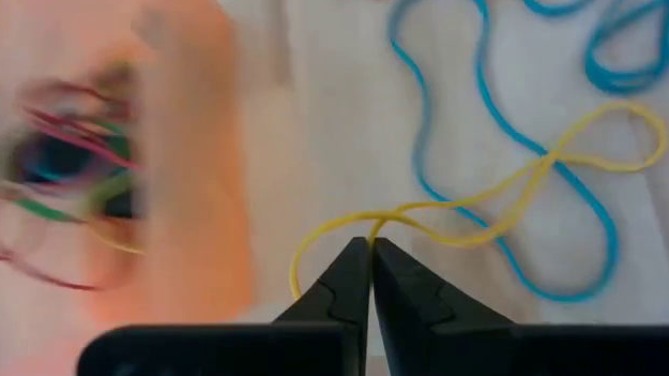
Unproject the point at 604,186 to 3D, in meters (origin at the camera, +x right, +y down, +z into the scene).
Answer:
(0.100, 0.000, 0.126)

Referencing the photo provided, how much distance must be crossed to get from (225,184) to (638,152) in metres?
0.170

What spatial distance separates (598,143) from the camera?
0.423ft

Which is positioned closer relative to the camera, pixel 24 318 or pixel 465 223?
pixel 465 223

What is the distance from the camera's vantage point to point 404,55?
157 mm

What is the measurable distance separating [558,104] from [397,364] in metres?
0.119

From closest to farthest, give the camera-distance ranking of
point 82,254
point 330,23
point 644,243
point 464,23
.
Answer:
point 644,243 → point 464,23 → point 330,23 → point 82,254

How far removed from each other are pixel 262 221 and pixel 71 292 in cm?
12.8

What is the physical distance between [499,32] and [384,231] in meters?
0.098

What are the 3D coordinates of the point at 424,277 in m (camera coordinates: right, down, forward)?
(0.020, 0.020, 0.076)

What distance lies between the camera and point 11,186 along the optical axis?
0.558ft

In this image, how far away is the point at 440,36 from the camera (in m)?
0.154

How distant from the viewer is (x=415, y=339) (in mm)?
65

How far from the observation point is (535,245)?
5.15 inches

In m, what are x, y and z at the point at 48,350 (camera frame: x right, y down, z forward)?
(-0.164, 0.093, 0.198)

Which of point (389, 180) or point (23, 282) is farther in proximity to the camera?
point (23, 282)

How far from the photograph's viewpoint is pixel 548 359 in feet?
0.115

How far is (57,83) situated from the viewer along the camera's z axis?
226mm

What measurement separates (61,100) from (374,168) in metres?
0.178

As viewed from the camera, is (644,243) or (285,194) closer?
(644,243)

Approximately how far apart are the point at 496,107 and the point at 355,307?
115 mm

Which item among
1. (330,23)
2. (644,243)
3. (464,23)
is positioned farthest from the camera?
(330,23)

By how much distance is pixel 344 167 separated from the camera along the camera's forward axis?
16.0 centimetres
